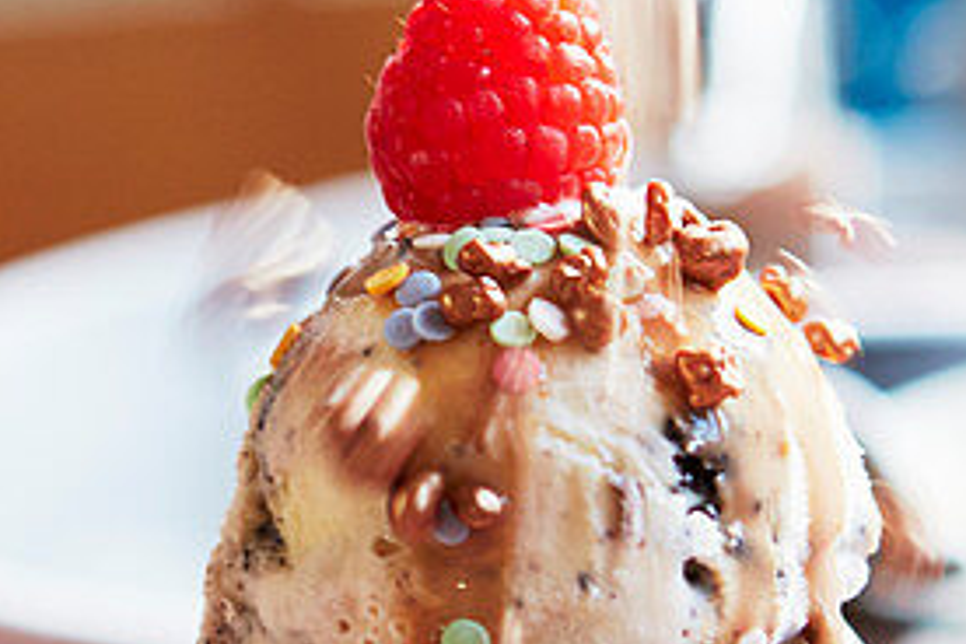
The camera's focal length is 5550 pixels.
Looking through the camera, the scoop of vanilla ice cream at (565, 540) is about 460 millimetres away.
